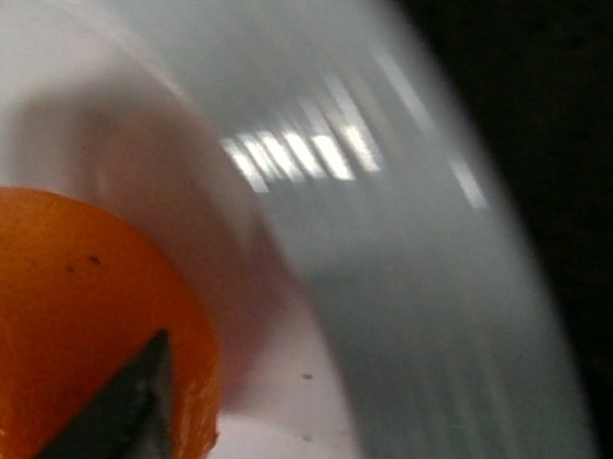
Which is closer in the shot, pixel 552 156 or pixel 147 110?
pixel 552 156

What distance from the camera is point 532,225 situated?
9.5 centimetres

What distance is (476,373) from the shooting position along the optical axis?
0.240 ft

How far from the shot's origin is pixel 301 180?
7.4 centimetres

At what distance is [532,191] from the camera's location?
93 millimetres

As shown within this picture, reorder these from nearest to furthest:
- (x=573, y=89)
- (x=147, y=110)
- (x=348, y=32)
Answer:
(x=348, y=32) → (x=573, y=89) → (x=147, y=110)

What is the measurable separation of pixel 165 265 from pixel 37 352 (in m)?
0.032

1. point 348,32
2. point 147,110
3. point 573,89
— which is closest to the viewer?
point 348,32

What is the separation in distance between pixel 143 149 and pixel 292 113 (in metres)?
0.057

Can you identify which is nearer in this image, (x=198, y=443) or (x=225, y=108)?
(x=225, y=108)

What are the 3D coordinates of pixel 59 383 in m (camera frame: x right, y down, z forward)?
(-0.035, 0.022, 0.098)

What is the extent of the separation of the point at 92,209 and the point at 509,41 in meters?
0.076

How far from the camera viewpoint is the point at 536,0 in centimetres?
8.0

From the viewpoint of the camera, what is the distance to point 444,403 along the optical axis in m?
0.077

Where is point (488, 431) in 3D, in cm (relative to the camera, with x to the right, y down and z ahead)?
(1.9, 2.1, 7.6)

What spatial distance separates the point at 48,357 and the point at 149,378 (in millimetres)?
20

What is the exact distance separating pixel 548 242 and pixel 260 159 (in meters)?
0.043

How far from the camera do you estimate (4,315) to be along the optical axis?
9.9 centimetres

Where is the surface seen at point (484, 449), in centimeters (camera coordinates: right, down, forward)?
(1.9, 2.3, 7.7)

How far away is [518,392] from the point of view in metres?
0.072

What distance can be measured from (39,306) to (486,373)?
65mm

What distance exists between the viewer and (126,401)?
8.4 cm

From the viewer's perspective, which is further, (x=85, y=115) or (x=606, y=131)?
(x=85, y=115)
